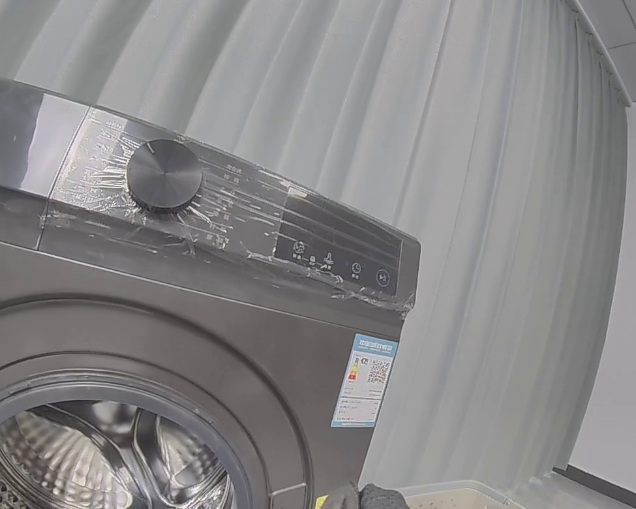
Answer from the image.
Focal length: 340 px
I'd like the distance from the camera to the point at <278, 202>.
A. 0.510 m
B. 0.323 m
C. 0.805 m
B
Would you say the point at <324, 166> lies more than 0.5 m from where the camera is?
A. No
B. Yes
B
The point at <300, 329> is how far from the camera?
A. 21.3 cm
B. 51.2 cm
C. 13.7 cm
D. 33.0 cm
D
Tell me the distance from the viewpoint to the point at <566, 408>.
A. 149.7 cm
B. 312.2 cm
A
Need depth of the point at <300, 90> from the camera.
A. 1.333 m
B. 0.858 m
B
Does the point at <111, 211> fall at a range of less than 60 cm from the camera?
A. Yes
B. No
A
